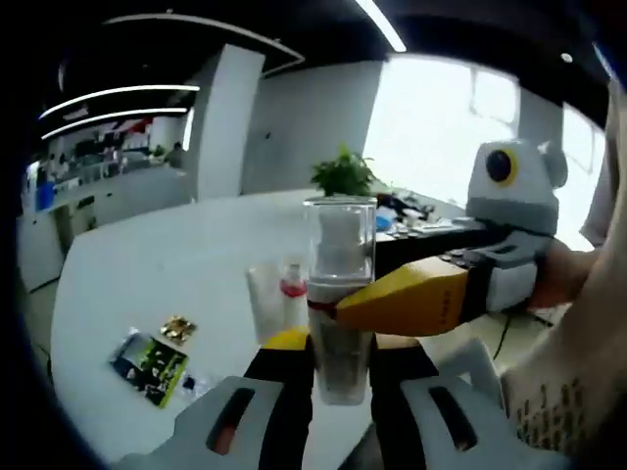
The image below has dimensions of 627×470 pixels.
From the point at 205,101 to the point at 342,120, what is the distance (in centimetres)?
180.7

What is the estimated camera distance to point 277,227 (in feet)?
2.738

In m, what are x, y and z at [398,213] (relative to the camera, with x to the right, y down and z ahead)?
(0.386, -0.159, 1.183)

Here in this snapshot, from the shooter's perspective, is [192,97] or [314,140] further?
[192,97]

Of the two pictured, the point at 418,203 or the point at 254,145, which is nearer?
the point at 418,203

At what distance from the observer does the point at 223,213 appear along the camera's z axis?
0.867 metres

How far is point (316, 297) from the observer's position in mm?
77

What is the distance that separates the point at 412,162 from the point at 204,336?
2.330 meters

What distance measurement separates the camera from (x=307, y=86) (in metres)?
2.384

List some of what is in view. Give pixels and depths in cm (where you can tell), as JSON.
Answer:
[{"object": "white table", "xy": [147, 275]}, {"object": "clear-capped spray bottle", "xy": [339, 294]}, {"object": "green packet", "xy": [149, 355]}, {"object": "blue sachet", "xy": [192, 384], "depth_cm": 20.5}, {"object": "gold sachet", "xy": [177, 328], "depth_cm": 29.0}]

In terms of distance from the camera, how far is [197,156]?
2054 mm

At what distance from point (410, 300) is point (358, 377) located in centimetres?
5.7

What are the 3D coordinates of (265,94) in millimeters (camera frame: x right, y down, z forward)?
(-1132, -2434, 2694)

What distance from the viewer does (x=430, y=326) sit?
0.214 ft

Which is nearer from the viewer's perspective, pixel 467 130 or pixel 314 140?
pixel 467 130

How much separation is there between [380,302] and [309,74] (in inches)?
131.65

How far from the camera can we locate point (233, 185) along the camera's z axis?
8.983ft

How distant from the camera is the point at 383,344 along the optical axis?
84 millimetres
